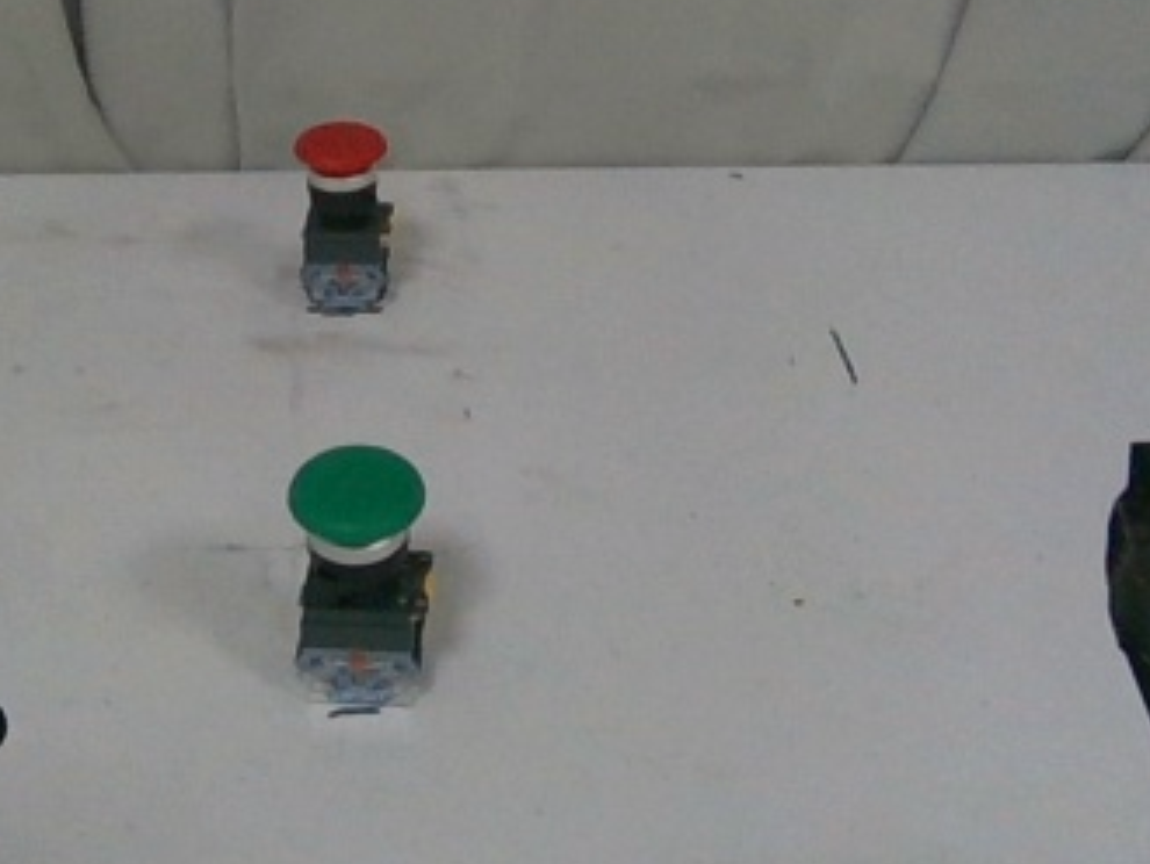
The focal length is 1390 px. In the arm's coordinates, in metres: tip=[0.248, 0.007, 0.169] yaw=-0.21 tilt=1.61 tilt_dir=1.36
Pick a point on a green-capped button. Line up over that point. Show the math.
Green-capped button: pixel (364, 573)
Spot straight below the gripper: below the picture
Offset right in the picture ~ -0.018 m
Offset up in the picture ~ 0.221 m
Picture right, in the arm's axes = (cos(yaw), sin(yaw)) = (cos(-0.21), sin(-0.21)) = (0.978, -0.208)
Picture up, in the arm's axes = (-sin(yaw), cos(yaw)) = (0.208, 0.978)
Move = offset right * picture right + offset up * picture up = -0.018 * (0.978, -0.208) + 0.221 * (0.208, 0.978) = (0.028, 0.220) m
Goal = tip + move = (0.248, 0.007) + (0.028, 0.220) = (0.276, 0.227) m
Length of the move = sqrt(0.028**2 + 0.220**2) = 0.222 m
Lined up to begin with (within 0.02 m)? 0.222 >= 0.02, so no
